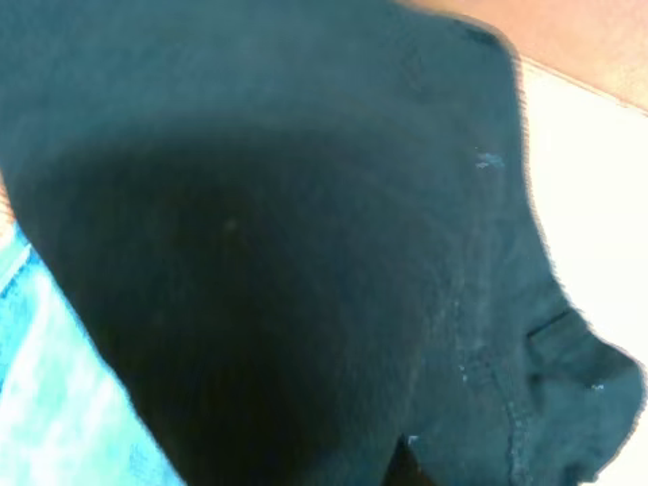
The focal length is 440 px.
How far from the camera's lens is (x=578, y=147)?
13.35 inches

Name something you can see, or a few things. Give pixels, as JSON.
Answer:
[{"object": "black cloth", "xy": [281, 231]}]

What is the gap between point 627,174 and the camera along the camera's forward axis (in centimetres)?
33.5

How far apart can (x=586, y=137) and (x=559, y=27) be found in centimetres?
8.7

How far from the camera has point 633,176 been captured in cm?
33.5

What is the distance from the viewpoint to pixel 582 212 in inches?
12.92

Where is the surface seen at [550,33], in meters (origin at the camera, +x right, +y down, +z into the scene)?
(0.167, -0.155, 0.317)

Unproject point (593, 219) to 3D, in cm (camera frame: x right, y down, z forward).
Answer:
(20.6, -1.8, 32.7)

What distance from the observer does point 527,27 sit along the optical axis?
1.059 feet

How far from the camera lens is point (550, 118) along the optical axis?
13.53 inches

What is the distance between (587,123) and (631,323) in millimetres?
158

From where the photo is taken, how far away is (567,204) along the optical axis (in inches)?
12.96

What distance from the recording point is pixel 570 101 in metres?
0.35

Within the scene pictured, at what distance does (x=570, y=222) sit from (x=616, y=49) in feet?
0.41

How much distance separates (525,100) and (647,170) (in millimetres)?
110
